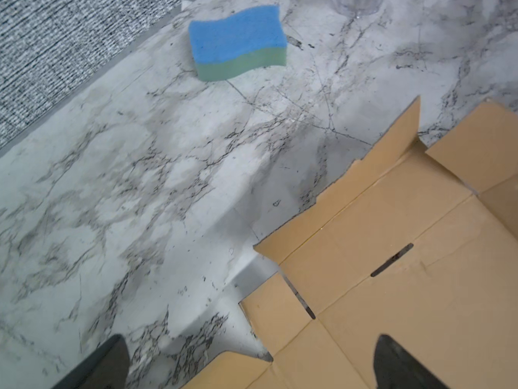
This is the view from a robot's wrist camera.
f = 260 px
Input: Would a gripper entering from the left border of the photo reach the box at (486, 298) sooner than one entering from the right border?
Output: no
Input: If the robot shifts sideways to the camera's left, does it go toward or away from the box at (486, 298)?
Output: away from
